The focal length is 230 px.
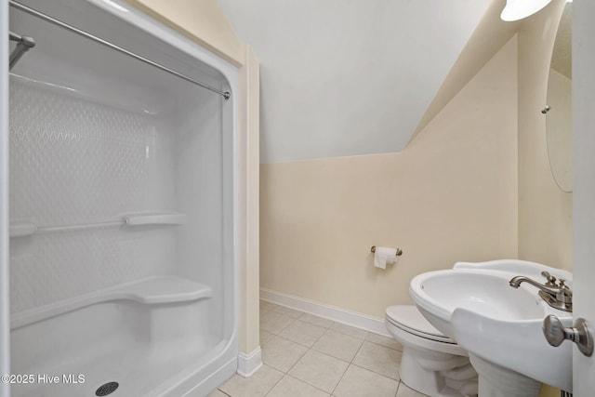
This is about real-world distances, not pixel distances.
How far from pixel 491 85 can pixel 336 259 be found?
163 cm

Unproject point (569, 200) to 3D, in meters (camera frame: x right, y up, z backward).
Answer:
(1.01, -0.01, -0.86)

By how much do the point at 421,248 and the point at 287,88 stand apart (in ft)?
4.96

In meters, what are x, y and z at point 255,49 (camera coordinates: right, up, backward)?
(-0.28, 0.97, -1.51)

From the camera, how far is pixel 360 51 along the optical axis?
135cm

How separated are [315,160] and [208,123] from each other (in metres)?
0.94

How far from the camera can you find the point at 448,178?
157 cm

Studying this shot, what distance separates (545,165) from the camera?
1.07m

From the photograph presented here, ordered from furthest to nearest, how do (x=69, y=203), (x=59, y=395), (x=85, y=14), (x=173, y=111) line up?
(x=173, y=111), (x=69, y=203), (x=59, y=395), (x=85, y=14)

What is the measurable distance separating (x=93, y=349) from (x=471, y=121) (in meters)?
2.86

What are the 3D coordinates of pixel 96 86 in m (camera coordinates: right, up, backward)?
(-1.40, 0.78, -1.61)

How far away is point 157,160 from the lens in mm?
1952

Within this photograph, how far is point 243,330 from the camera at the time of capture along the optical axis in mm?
1436

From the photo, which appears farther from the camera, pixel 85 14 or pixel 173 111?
pixel 173 111

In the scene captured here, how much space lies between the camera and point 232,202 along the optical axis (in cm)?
143

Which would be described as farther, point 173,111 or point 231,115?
point 173,111

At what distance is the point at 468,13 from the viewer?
42.4 inches

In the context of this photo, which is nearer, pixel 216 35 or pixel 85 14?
pixel 85 14

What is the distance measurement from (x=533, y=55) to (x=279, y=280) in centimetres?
241

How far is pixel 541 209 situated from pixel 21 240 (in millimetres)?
2742

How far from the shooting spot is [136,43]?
120 centimetres

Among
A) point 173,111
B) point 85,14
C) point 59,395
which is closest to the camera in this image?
point 85,14

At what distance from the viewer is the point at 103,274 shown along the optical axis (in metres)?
1.64
